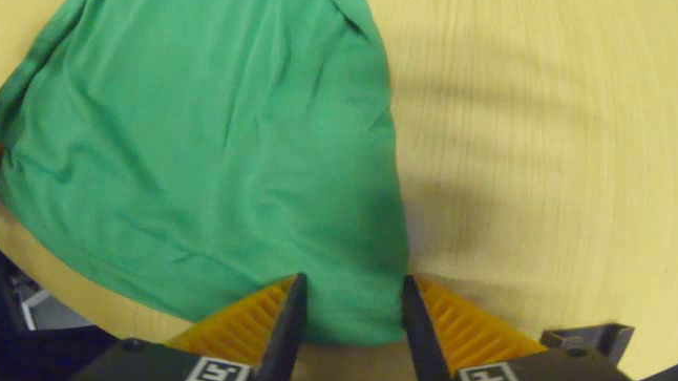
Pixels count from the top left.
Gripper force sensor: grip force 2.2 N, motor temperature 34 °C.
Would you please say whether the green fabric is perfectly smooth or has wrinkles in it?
The green fabric has wrinkles in it.

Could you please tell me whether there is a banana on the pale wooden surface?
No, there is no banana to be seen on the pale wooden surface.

How far away from the viewer does the spot at (232, 67) sit? Use a full sentence.
The image puts the spot at (232, 67) at a depth of 16.1 cm.

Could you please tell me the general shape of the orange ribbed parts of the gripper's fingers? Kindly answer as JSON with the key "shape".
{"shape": "tapered wedge"}

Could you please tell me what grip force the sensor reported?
2.2 N

